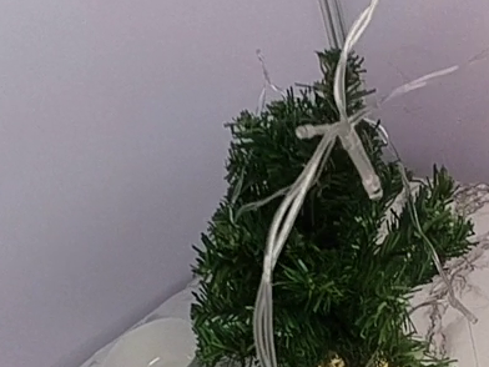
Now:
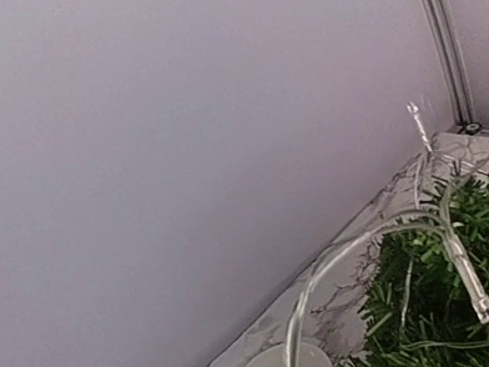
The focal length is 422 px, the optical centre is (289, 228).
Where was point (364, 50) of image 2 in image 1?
[270, 86]
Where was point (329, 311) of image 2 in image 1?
hidden
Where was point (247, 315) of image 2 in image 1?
[135, 312]
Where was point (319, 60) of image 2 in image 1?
[227, 87]
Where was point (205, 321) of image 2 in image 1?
[93, 309]
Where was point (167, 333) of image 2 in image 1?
[56, 313]
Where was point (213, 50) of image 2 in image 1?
[135, 60]
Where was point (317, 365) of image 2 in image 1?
[188, 339]
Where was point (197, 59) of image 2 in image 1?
[120, 65]
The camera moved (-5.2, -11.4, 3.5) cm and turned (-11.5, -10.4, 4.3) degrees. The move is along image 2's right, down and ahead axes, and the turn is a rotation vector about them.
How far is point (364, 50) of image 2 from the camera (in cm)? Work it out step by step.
In image 1: (270, 86)
Lens distortion: too large to triangulate
Depth by eye ≈ 63.1 cm
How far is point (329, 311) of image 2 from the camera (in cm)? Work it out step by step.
In image 1: hidden, so can't triangulate
Depth by eye ≈ 56.0 cm
